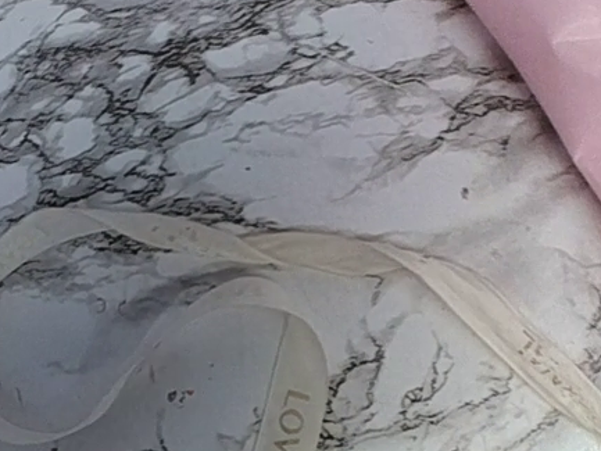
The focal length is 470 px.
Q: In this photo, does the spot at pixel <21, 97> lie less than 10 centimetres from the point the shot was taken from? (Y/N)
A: N
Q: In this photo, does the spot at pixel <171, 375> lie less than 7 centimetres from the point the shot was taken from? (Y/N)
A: N
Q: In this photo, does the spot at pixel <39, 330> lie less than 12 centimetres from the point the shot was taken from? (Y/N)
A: N
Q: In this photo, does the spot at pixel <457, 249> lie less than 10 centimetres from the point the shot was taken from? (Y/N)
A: N
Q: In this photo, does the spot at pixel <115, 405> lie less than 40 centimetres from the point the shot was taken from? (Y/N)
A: Y
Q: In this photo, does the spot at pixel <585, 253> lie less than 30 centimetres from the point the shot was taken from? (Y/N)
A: Y
